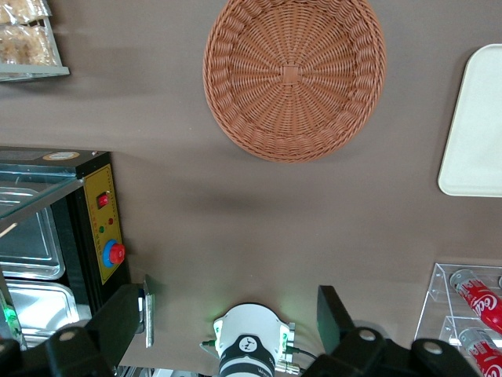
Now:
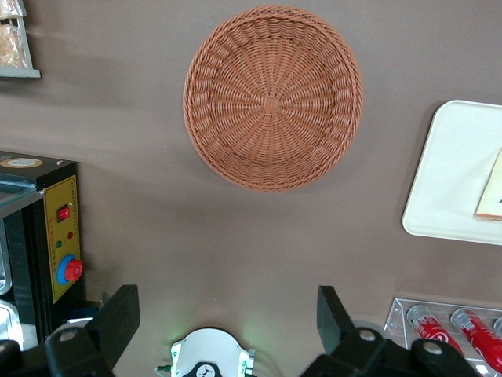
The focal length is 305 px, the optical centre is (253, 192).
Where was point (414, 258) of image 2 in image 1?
[454, 220]
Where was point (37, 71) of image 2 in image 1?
[66, 68]
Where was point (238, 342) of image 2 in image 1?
[278, 316]
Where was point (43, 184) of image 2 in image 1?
[82, 172]
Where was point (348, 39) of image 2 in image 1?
out of view
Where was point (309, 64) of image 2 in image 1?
[326, 27]
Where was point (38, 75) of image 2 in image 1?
[67, 72]
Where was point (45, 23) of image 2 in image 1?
[68, 20]
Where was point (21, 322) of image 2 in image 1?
[77, 303]
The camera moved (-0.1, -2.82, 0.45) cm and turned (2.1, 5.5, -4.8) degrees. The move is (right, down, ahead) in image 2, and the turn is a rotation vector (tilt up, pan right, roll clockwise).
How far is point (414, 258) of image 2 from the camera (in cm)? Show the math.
Same point in image 1: (454, 220)
Lens distortion: small
Corrected for the turn = (454, 220) rotated by (-2.1, -5.5, 4.8) degrees = (412, 244)
Parallax in y = 244 - 258 = -14 px
Pixels from centre = 244 - 192 = 52 px
Depth = (focal length × move down - pixels from centre × move ahead) / parallax = (305 × (-2.82) - 52 × 0.45) / (-14) = (-860.1 - 23.4) / (-14) = -883.5 / (-14) = 63.1 cm
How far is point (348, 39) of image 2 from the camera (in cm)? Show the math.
Same point in image 1: out of view, so can't triangulate
Estimated depth ≈ 50.8 cm
